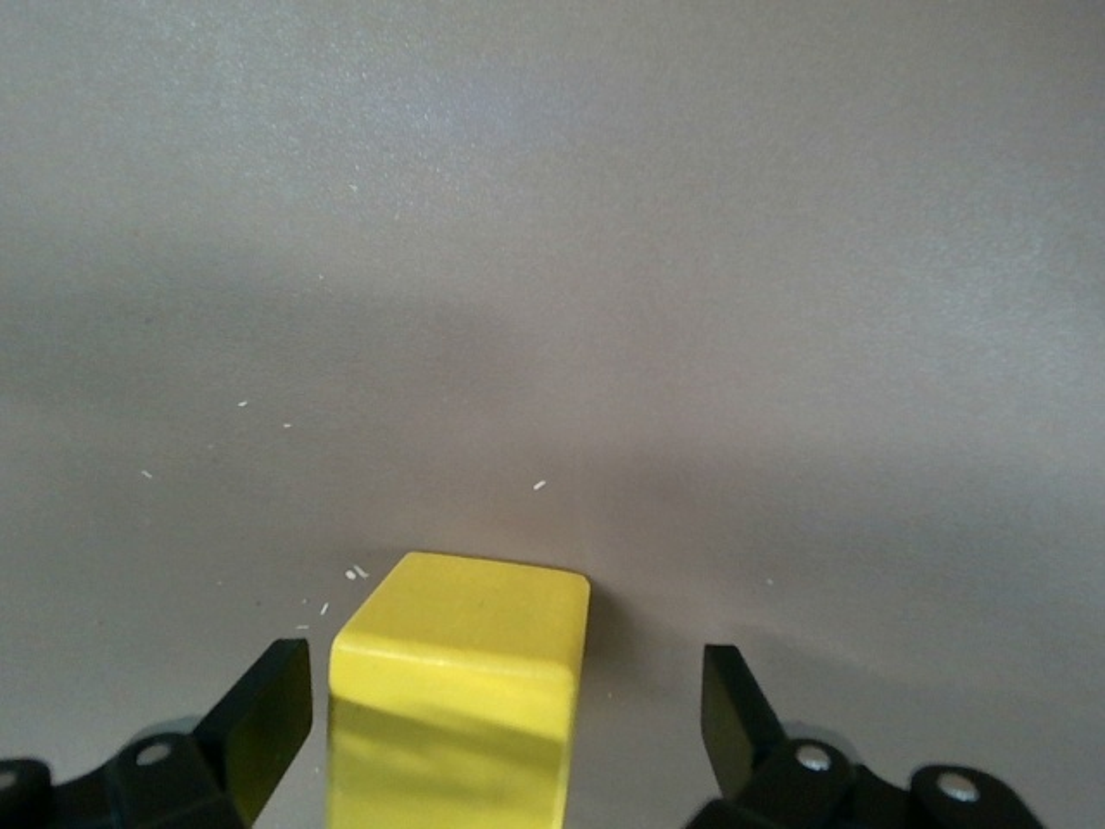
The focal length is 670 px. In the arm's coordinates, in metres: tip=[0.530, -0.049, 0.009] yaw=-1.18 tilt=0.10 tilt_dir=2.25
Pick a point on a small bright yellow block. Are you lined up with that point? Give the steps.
Small bright yellow block: at (454, 669)
Where the gripper would land: (512, 660)
Gap right in the image ~ -0.006 m
Gap up in the image ~ 0.018 m
Image right, in the arm's axes = (cos(yaw), sin(yaw)) = (cos(-1.18), sin(-1.18)) = (0.381, -0.925)
Image up, in the arm's axes = (-sin(yaw), cos(yaw)) = (0.925, 0.381)
Move = gap right * image right + gap up * image up = -0.006 * (0.381, -0.925) + 0.018 * (0.925, 0.381) = (0.014, 0.012) m
New position = tip + move = (0.530, -0.049) + (0.014, 0.012) = (0.544, -0.037) m
Distance to move = sqrt(0.014**2 + 0.012**2) = 0.018 m
Lined up (within 0.02 m)? 0.018 < 0.02, so yes
